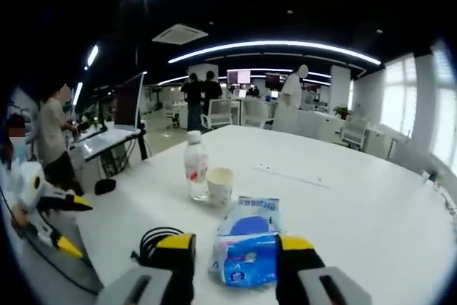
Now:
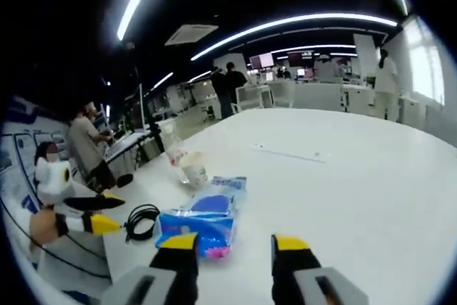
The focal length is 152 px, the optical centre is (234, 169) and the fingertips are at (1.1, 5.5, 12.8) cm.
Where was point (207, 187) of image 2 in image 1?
[234, 208]
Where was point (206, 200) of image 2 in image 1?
[244, 222]
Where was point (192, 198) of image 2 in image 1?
[225, 219]
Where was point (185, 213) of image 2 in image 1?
[232, 238]
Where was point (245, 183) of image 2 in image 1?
[277, 204]
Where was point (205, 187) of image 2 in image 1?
[230, 207]
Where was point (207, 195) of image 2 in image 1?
[243, 217]
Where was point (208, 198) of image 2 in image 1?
[245, 219]
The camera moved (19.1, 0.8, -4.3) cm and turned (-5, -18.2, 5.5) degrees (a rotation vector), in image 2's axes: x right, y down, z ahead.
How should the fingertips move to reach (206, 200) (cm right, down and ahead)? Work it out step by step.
Match in image 1: (244, 222)
Lens distortion: small
Corrected for the turn = (244, 222) rotated by (5, 18.2, -5.5) degrees = (299, 207)
Parallax in x = 299 - 206 = 93 px
Pixels from centre = 299 - 234 = 65 px
Depth = (focal length * move right - pixels from centre * move ahead) / parallax = (152 * 19.1 - 65 * (-4.3)) / 93 = (2903.2 - (-279.5)) / 93 = 3182.7 / 93 = 34.2 cm
Right of the camera ≈ -6.3 cm
Down from the camera ≈ 7.2 cm
From the fingertips = (right, down, depth) - fingertips = (-6.3, 7.2, 34.2) - (1.1, 5.5, 12.8) = (-7.4, 1.7, 21.4) cm
If I closed now, would that point be between the fingertips? no
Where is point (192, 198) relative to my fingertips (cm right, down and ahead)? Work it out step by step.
Match in image 1: (225, 219)
Lens distortion: small
Corrected for the turn = (225, 219) rotated by (5, 18.2, -5.5) degrees = (278, 204)
Parallax in x = 278 - 192 = 86 px
Pixels from centre = 278 - 234 = 44 px
Depth = (focal length * move right - pixels from centre * move ahead) / parallax = (152 * 19.1 - 44 * (-4.3)) / 86 = (2903.2 - (-189.2)) / 86 = 3092.4 / 86 = 36.0 cm
Right of the camera ≈ -10.3 cm
Down from the camera ≈ 7.1 cm
From the fingertips = (right, down, depth) - fingertips = (-10.3, 7.1, 36.0) - (1.1, 5.5, 12.8) = (-11.4, 1.6, 23.2) cm
If I closed now, would that point be between the fingertips? no
